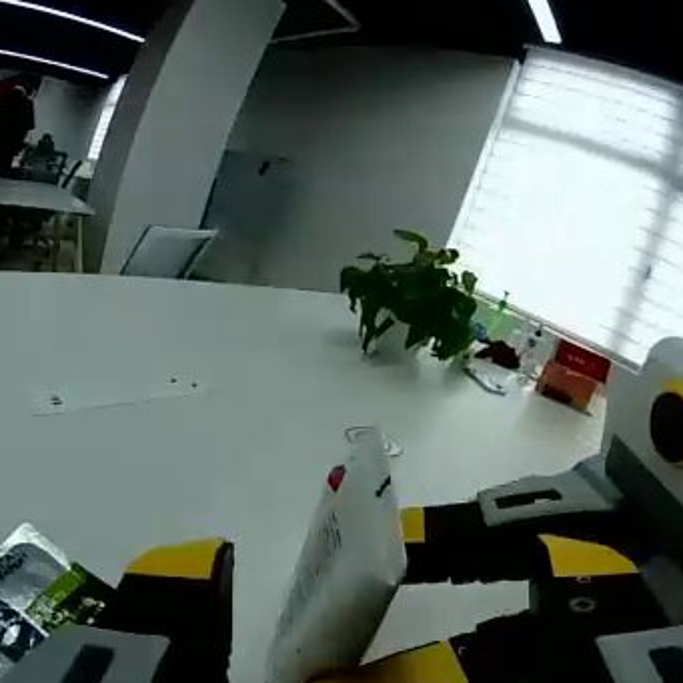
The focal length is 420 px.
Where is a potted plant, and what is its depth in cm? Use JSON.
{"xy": [421, 297], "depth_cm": 100.7}
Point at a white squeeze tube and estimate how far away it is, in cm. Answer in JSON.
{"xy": [349, 567], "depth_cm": 9.9}
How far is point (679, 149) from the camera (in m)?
1.885
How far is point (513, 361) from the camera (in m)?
1.582
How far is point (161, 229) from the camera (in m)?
1.046
